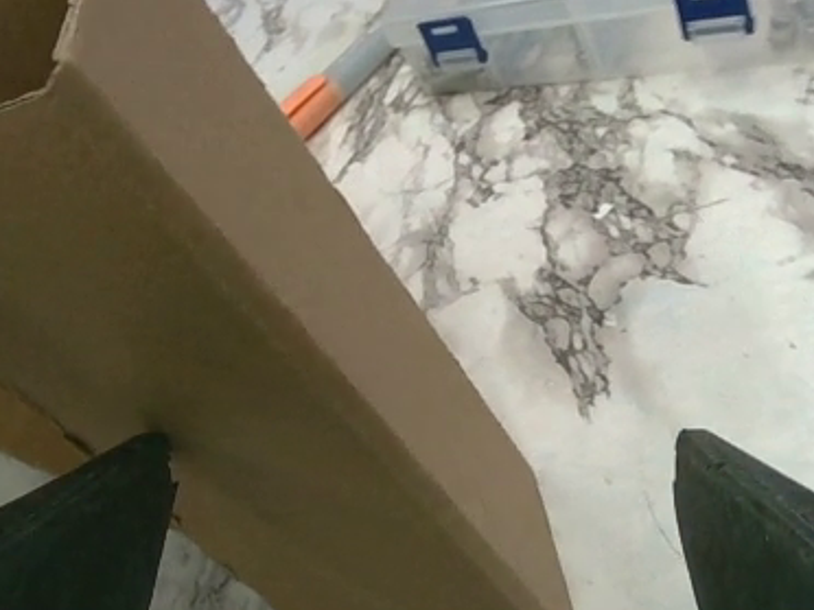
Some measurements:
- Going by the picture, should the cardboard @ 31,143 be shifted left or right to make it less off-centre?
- right
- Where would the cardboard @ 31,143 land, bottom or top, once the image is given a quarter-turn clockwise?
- top
